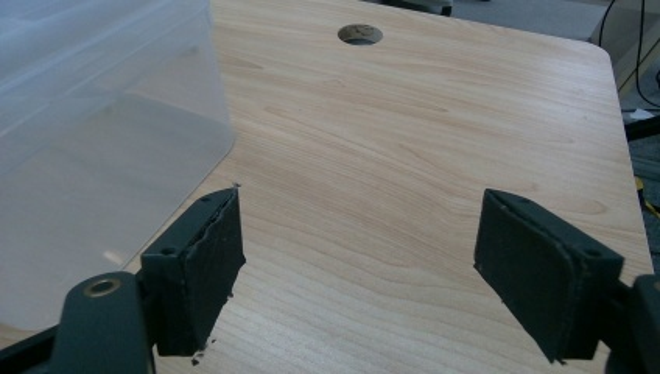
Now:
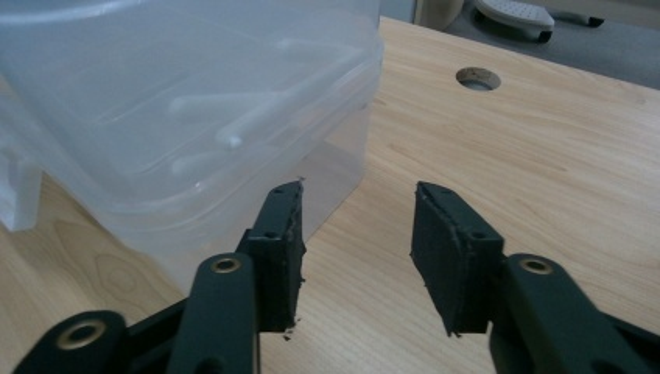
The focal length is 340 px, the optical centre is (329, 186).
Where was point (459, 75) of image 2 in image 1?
[343, 34]
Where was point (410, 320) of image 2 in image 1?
[283, 289]
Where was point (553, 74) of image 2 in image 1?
[432, 23]
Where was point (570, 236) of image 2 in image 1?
[452, 172]
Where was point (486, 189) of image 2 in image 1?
[367, 139]
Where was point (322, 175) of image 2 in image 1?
[161, 140]
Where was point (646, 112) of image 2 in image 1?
[516, 51]
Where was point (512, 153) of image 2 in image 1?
[394, 101]
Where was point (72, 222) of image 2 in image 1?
out of view
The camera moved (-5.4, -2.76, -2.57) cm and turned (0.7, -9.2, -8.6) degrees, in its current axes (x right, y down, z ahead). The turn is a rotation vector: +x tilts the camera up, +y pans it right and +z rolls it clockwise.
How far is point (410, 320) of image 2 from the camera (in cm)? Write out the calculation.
In image 1: (283, 289)
Lens distortion: small
Without the rotation = (283, 289) rotated by (-0.7, 9.2, 8.6) degrees = (323, 288)
Shift in x = 323 - 410 = -87 px
Pixels from centre = 323 - 329 = -6 px
Depth = (focal length * move right - pixels from centre * move ahead) / shift = (340 * (-5.4) - (-6) * (-2.57)) / (-87) = (-1836 - 15.42) / (-87) = -1851.42 / (-87) = 21.3 cm
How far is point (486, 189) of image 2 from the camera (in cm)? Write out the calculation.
In image 1: (367, 139)
Lens distortion: small
Without the rotation = (367, 139) rotated by (-0.7, 9.2, 8.6) degrees = (430, 152)
Shift in x = 430 - 486 = -56 px
Pixels from centre = 430 - 329 = 101 px
Depth = (focal length * move right - pixels from centre * move ahead) / shift = (340 * (-5.4) - 101 * (-2.57)) / (-56) = (-1836 - (-259.57)) / (-56) = -1576.43 / (-56) = 28.2 cm
